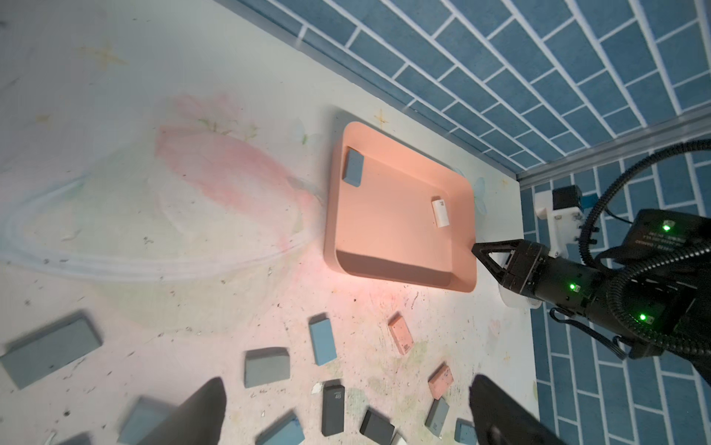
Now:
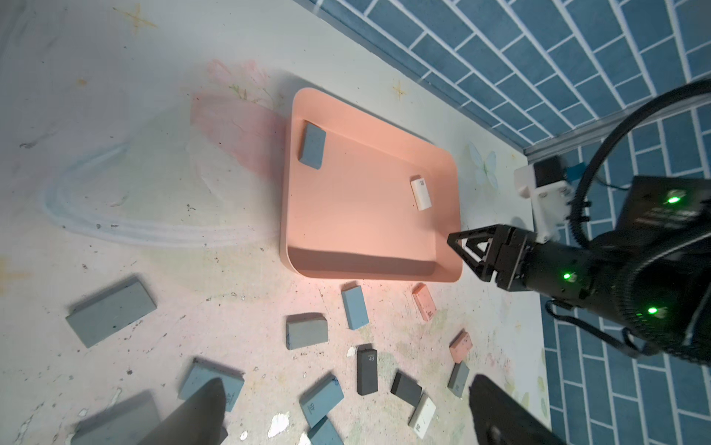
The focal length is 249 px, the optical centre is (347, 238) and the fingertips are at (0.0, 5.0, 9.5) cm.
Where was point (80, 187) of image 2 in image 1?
[31, 222]
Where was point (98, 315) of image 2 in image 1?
[35, 354]
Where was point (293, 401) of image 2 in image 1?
[248, 443]
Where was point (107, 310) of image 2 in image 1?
[45, 349]
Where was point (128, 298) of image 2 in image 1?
[70, 336]
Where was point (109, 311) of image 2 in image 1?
[47, 350]
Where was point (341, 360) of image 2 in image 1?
[305, 398]
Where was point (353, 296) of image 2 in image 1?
[321, 329]
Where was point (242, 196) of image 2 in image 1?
[205, 228]
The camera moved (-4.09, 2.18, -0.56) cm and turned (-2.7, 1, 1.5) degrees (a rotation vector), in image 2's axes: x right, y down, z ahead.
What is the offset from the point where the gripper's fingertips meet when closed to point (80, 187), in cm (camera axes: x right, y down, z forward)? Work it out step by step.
In image 1: (31, 222)
Lens distortion: small
With the camera's turn undone = (31, 222) rotated by (2.7, -1, -1.5) degrees = (18, 218)
Disparity in x = 18 - 80 = -62 px
Pixels from centre = 18 - 347 = -329 px
Depth = (focal length * move right - pixels from centre * move ahead) / disparity = (249 * (-4.09) - (-329) * (-0.56)) / (-62) = (-1018.41 - 184.24) / (-62) = -1202.65 / (-62) = 19.4 cm
Right of the camera: about -20.8 cm
Down from the camera: about -3.8 cm
Offset = (right, down, depth) - fingertips = (-20.8, -3.8, 19.4) - (0.0, 5.0, 9.5) = (-20.8, -8.8, 9.9) cm
Would closing now pinch that exact spot? no
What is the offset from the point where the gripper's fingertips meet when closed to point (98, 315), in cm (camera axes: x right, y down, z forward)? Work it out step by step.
In image 1: (35, 354)
Lens distortion: small
With the camera's turn undone = (35, 354) rotated by (2.7, -1, -1.5) degrees = (34, 350)
Disparity in x = 34 - 98 = -64 px
Pixels from centre = 34 - 347 = -313 px
Depth = (focal length * move right - pixels from centre * move ahead) / disparity = (249 * (-4.09) - (-313) * (-0.56)) / (-64) = (-1018.41 - 175.28) / (-64) = -1193.69 / (-64) = 18.7 cm
Right of the camera: about -18.7 cm
Down from the camera: about 5.4 cm
Offset = (right, down, depth) - fingertips = (-18.7, 5.4, 18.7) - (0.0, 5.0, 9.5) = (-18.7, 0.4, 9.2) cm
Would closing now pinch that exact spot? no
